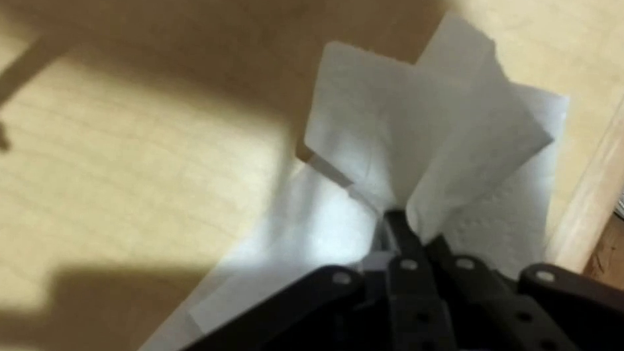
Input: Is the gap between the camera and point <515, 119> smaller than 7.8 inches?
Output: yep
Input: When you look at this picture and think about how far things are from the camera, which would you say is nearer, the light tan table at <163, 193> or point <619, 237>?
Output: Going with the light tan table at <163, 193>.
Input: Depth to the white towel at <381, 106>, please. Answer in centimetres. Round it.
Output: The white towel at <381, 106> sits about 16 centimetres away.
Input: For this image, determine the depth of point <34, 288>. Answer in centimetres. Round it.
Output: It's about 17 centimetres away.
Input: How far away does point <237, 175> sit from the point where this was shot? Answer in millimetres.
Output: About 176 millimetres from the camera.
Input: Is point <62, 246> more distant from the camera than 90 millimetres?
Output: yep
